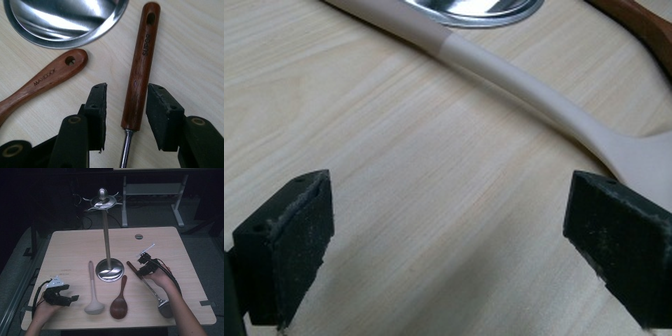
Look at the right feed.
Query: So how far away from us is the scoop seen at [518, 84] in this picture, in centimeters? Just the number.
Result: 16
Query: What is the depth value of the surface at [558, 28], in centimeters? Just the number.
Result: 22
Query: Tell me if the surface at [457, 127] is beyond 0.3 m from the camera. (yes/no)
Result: No
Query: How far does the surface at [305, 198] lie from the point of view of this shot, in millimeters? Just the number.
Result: 75
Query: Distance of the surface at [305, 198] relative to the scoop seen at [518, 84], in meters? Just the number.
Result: 0.12
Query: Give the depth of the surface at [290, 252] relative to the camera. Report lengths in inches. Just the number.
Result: 3
